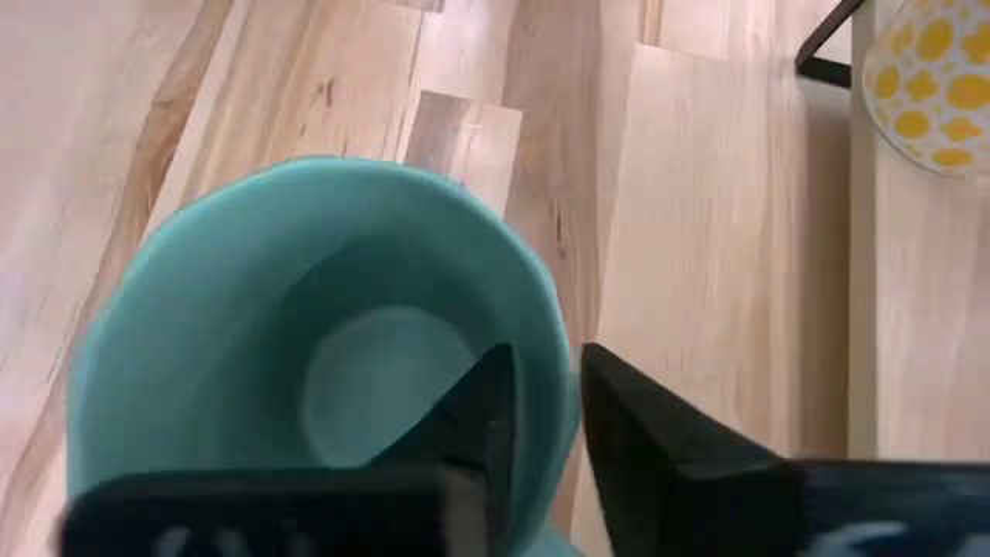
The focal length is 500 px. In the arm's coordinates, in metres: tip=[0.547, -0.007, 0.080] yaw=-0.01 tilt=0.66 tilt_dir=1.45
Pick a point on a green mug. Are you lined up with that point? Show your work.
Green mug: at (320, 291)
Going straight down, the gripper lands at: (553, 365)
Error right in the image ≈ -0.060 m
Error up in the image ≈ 0.024 m
Image right, in the arm's axes = (cos(yaw), sin(yaw)) = (cos(-0.01), sin(-0.01)) = (1.000, -0.010)
Image up, in the arm's axes = (-sin(yaw), cos(yaw)) = (0.010, 1.000)
Move = error right * image right + error up * image up = -0.060 * (1.000, -0.010) + 0.024 * (0.010, 1.000) = (-0.060, 0.025) m
New position = tip + move = (0.547, -0.007) + (-0.060, 0.025) = (0.487, 0.018) m
Length of the move = sqrt((-0.060)^2 + 0.025^2) = 0.065 m
Lined up (within 0.02 m)? 0.065 >= 0.02, so no
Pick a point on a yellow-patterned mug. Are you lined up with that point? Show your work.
Yellow-patterned mug: at (925, 68)
Going straight down, the gripper lands at: (553, 365)
Error right in the image ≈ 0.122 m
Error up in the image ≈ 0.095 m
Image right, in the arm's axes = (cos(yaw), sin(yaw)) = (cos(-0.01), sin(-0.01)) = (1.000, -0.010)
Image up, in the arm's axes = (-sin(yaw), cos(yaw)) = (0.010, 1.000)
Move = error right * image right + error up * image up = 0.122 * (1.000, -0.010) + 0.095 * (0.010, 1.000) = (0.123, 0.094) m
New position = tip + move = (0.547, -0.007) + (0.123, 0.094) = (0.670, 0.087) m
Length of the move = sqrt(0.123^2 + 0.094^2) = 0.155 m
Lined up (within 0.02 m)? 0.155 >= 0.02, so no
